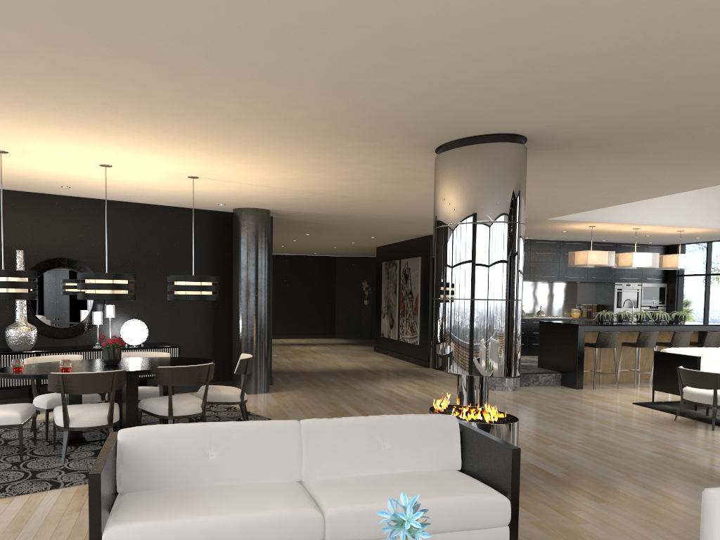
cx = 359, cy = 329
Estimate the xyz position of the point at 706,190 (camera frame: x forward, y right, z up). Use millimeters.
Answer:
(10654, 5956, 2391)

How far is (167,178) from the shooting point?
6787 millimetres

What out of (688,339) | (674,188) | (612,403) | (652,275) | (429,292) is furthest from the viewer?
(652,275)

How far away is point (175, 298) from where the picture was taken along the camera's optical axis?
6474 millimetres

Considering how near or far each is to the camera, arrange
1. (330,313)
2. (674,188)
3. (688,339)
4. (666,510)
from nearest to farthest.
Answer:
1. (666,510)
2. (674,188)
3. (688,339)
4. (330,313)

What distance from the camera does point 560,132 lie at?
15.1ft

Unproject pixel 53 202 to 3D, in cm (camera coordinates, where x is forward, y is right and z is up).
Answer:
(800, -396, 164)

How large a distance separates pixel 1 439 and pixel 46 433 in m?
0.51

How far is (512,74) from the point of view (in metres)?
3.42

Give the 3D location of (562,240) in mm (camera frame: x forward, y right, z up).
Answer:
(13480, 4406, 1926)

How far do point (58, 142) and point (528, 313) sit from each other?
36.2 ft

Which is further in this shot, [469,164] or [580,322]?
[580,322]

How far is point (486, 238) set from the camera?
15.5ft

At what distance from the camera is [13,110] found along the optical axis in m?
4.25

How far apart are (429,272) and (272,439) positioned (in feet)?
31.7

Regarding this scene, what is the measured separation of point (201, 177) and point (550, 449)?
4598 mm

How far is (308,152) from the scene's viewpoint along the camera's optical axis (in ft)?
17.7

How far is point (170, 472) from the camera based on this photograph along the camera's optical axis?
324cm

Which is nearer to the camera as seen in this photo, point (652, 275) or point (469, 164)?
point (469, 164)

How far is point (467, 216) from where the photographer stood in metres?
4.80

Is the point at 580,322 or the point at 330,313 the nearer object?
the point at 580,322

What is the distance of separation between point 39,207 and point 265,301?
3200mm

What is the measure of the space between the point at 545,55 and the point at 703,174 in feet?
12.6
